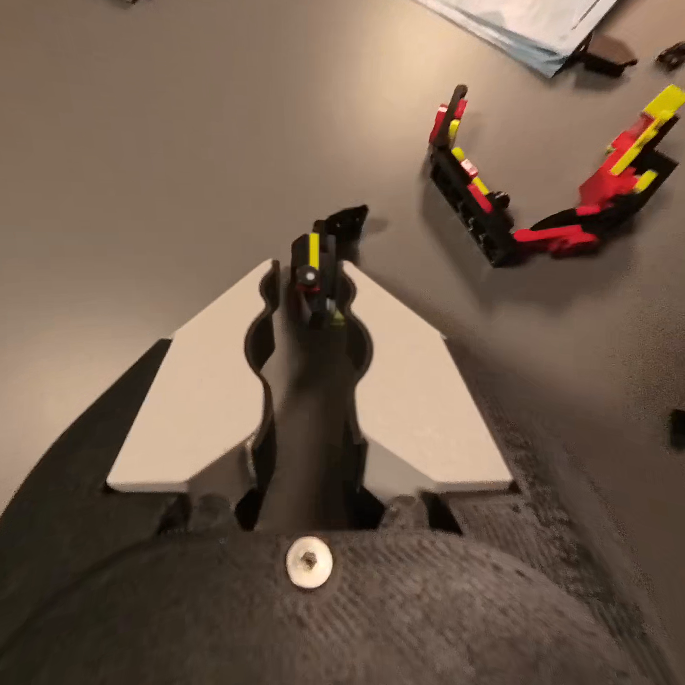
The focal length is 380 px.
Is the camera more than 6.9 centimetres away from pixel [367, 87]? Yes
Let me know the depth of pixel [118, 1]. 17.3 centimetres
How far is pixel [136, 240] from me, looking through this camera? 15.5 centimetres
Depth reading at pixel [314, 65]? 17.0 centimetres
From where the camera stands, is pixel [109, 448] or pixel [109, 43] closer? Pixel [109, 448]
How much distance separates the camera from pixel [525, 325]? 15.4 centimetres
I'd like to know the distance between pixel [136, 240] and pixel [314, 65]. 11.8 centimetres
